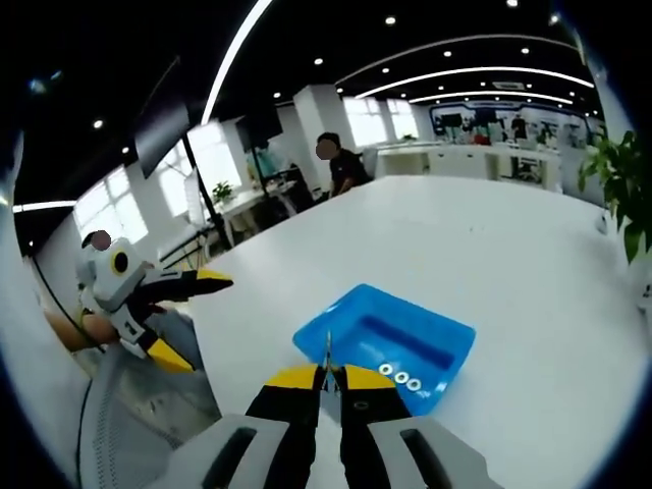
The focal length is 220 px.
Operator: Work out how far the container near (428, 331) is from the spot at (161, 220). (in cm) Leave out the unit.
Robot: 430.6
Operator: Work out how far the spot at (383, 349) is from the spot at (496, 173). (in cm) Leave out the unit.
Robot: 306.5
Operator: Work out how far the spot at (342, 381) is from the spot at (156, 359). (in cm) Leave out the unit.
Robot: 16.9
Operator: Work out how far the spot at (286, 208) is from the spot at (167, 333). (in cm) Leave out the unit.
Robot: 184.9
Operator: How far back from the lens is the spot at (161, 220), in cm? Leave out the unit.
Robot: 301.3
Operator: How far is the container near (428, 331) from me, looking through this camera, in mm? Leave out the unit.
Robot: 218
